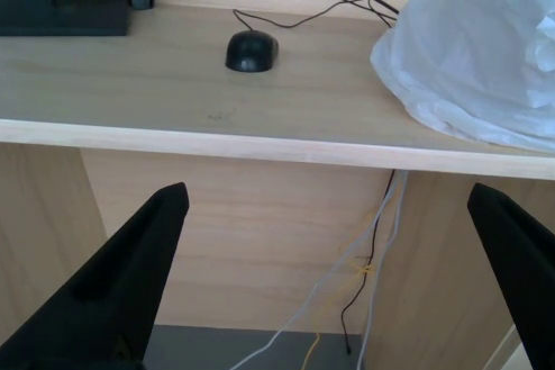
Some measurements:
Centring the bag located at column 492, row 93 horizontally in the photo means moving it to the left.
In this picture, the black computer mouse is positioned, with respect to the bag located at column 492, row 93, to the left.
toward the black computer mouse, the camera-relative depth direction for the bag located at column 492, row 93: farther
